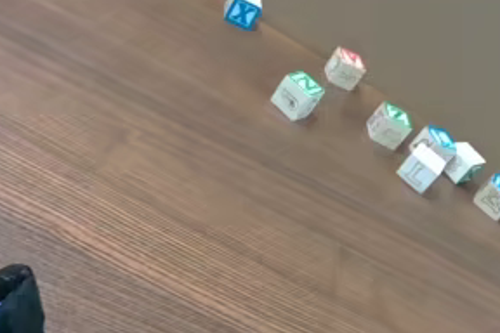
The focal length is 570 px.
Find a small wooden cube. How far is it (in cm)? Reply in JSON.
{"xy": [296, 96], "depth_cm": 48.6}
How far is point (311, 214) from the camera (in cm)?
40.0
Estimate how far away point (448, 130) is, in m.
0.663
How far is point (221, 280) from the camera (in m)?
0.310
